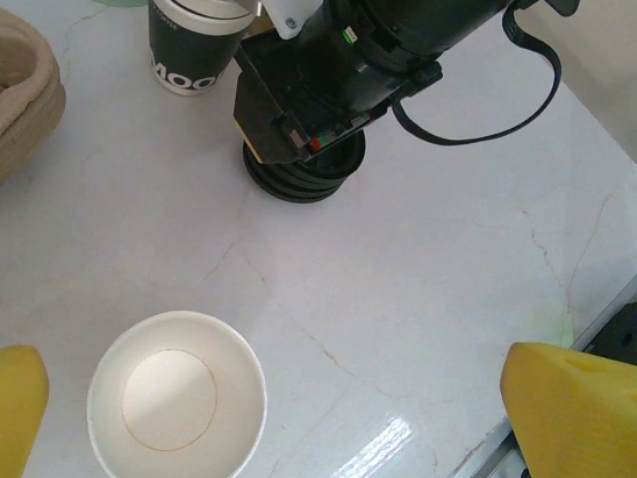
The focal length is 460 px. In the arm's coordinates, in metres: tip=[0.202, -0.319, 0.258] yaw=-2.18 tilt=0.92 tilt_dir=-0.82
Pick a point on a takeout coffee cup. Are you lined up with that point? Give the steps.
Takeout coffee cup: at (178, 396)
Where the gripper would land if lowered straight down: (176, 401)
Offset right in the picture ≈ 0.000 m
Offset up in the picture ≈ 0.003 m
Picture right, in the arm's axes = (cos(yaw), sin(yaw)) = (cos(-2.18), sin(-2.18)) = (-0.572, -0.820)
Picture up, in the arm's axes = (-sin(yaw), cos(yaw)) = (0.820, -0.572)
Move = offset right × picture right + offset up × picture up = 0.000 × (-0.572, -0.820) + 0.003 × (0.820, -0.572) = (0.002, -0.002) m
Target = tip + move = (0.202, -0.319) + (0.002, -0.002) = (0.204, -0.321) m
Length of the move = √(0.002² + (-0.002)²) = 0.003 m
Lined up (within 0.02 m)? 0.003 < 0.02, so yes
